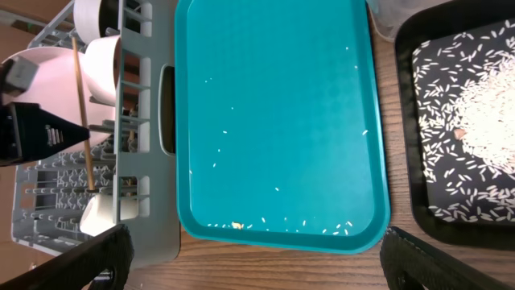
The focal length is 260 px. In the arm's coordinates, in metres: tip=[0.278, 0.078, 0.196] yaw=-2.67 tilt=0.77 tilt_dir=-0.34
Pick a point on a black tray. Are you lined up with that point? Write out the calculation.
Black tray: pixel (438, 205)
Spot straight below the gripper: (368, 196)
Error right in the picture ≈ 0.059 m
Error up in the picture ≈ -0.004 m
Picture right, in the arm's axes = (cos(yaw), sin(yaw)) = (cos(-2.67), sin(-2.67)) = (-0.891, -0.454)
Picture up, in the arm's axes = (-sin(yaw), cos(yaw)) = (0.454, -0.891)
Move = error right × picture right + error up × picture up = 0.059 × (-0.891, -0.454) + (-0.004) × (0.454, -0.891) = (-0.054, -0.023) m
Goal = tip + move = (0.278, 0.078) + (-0.054, -0.023) = (0.224, 0.055) m
Distance to move = √((-0.054)² + (-0.023)²) = 0.059 m
Lined up (within 0.02 m)? 0.059 ≥ 0.02, so no
